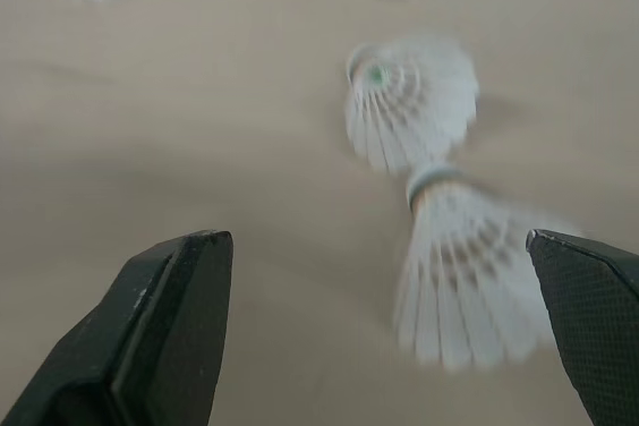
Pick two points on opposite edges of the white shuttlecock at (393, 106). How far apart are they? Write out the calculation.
True span ≈ 7.7 cm
Edge pixels: (346, 115), (479, 91)
Span in the image = √((479 − 346)² + (115 − 91)²) = 135 px
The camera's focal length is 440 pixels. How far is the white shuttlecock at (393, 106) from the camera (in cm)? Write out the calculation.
Distance from the camera = focal length × true span / span in the image = 440 × 7.7 / 135 = 25.1 cm
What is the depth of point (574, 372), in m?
0.08
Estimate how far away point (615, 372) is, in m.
0.07
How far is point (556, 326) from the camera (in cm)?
9.1
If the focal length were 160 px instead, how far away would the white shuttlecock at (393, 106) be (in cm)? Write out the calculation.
Distance from the camera = focal length × true span / span in the image = 160 × 7.7 / 135 = 9.1 cm
